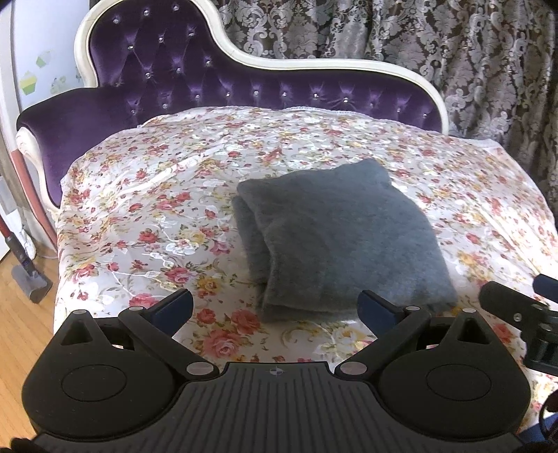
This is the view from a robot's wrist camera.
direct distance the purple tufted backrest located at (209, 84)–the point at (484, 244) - 0.800 metres
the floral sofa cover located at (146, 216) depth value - 0.289 metres
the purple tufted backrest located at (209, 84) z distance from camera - 0.689 metres
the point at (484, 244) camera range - 0.264 metres
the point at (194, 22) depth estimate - 0.573 metres
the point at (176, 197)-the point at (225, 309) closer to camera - the point at (225, 309)
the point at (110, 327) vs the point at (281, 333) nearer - the point at (110, 327)
